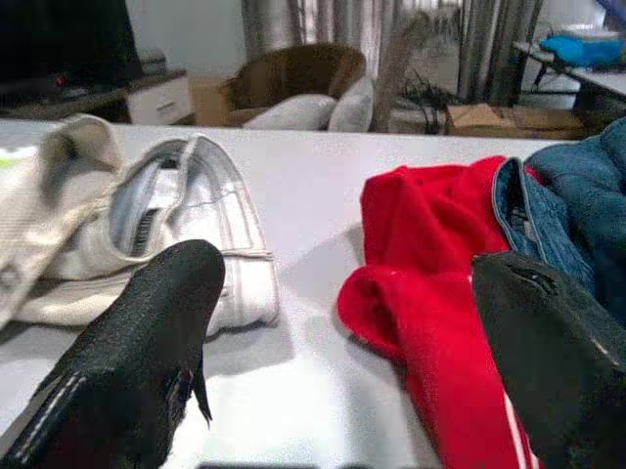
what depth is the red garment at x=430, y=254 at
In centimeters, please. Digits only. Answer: 28.6
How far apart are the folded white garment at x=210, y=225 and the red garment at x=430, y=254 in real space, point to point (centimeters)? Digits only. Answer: 17.4
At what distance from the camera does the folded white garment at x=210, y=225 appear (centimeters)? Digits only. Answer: 32.4
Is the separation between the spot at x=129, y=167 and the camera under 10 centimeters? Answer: no
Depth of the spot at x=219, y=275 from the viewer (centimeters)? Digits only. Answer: 10.0
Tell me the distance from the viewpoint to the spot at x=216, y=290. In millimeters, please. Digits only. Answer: 99
